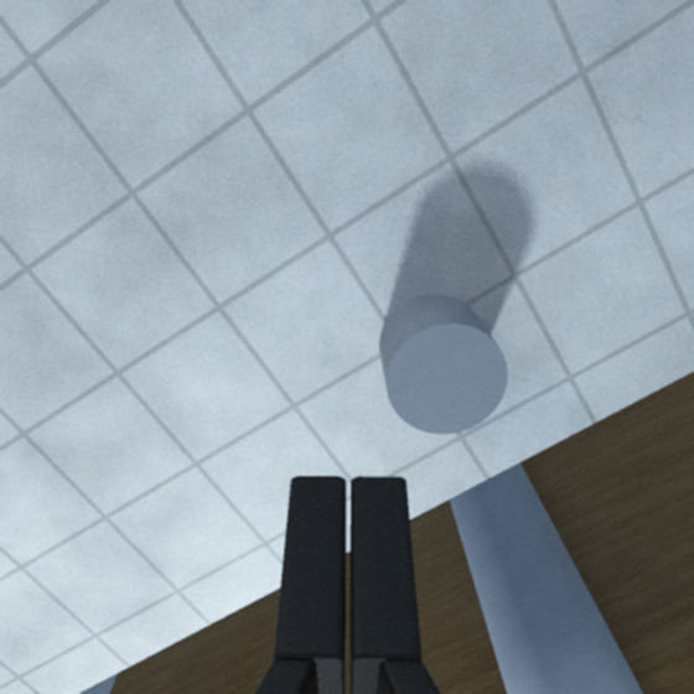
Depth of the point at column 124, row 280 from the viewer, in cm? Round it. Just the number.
18
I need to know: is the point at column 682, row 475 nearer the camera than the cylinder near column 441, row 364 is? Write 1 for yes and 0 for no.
0
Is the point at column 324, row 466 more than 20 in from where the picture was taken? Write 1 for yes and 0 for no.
0
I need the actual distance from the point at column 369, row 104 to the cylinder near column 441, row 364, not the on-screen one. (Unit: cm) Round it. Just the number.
8
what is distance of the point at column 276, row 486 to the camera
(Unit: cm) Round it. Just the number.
21
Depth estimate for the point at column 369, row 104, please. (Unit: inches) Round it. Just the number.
6
